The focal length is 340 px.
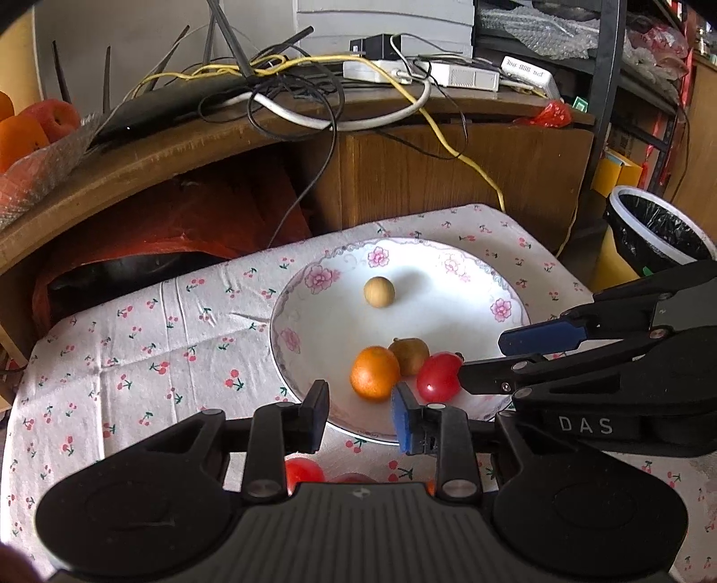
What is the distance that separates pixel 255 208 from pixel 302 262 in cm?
15.6

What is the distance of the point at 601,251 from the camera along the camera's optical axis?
1.661ft

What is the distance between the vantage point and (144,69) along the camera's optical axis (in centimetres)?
35.8

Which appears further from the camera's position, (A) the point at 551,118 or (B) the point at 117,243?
(A) the point at 551,118

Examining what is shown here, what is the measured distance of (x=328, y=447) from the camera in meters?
0.193

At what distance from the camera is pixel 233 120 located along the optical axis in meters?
0.231

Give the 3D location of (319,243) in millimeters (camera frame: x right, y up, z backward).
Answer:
(-39, 65, -316)

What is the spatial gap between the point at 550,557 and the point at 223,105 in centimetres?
38.6

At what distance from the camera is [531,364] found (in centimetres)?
12.5

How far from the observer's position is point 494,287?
0.815 feet

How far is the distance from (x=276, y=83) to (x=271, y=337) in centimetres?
26.2

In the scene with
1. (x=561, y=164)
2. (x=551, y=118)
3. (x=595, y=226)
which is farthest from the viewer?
(x=595, y=226)

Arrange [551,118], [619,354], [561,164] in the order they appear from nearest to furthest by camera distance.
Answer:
[619,354]
[551,118]
[561,164]

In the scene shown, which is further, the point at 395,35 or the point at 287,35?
the point at 287,35

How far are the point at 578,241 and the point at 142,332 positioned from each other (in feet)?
2.708

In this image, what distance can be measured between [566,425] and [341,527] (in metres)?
0.080

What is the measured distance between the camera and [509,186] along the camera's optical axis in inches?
15.49

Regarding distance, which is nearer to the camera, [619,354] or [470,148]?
[619,354]

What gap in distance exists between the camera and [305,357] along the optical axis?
22.4 centimetres

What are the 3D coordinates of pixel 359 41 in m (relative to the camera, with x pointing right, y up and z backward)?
(-0.001, 0.423, -0.397)

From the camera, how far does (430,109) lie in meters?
0.288

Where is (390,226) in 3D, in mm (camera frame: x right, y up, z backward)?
(32, 87, -337)

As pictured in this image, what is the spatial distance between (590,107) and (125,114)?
694mm
